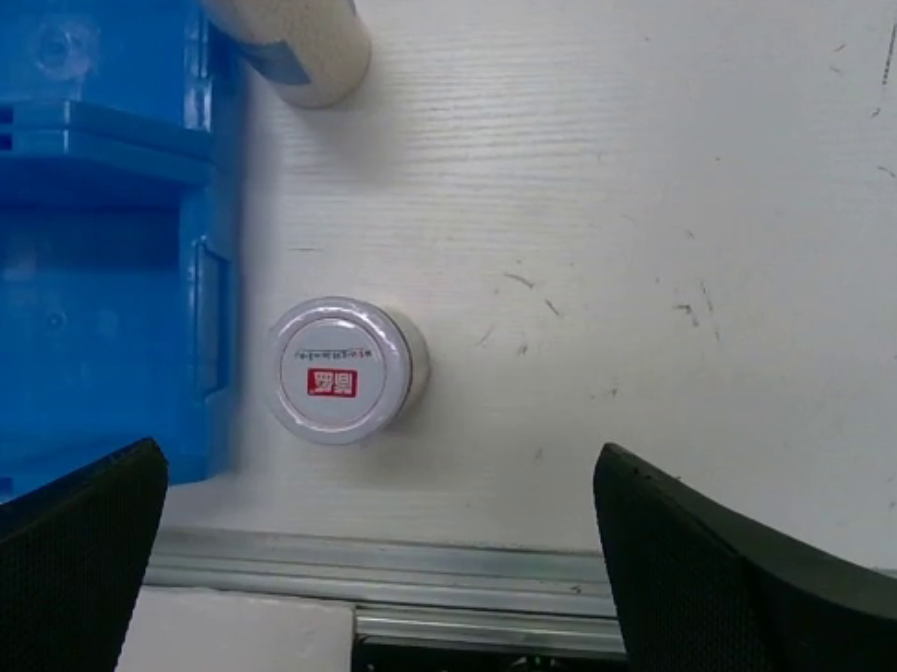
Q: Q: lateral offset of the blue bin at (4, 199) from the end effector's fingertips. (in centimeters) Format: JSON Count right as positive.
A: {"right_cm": -20.8}
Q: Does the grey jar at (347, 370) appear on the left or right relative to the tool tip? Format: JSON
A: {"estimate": "left"}
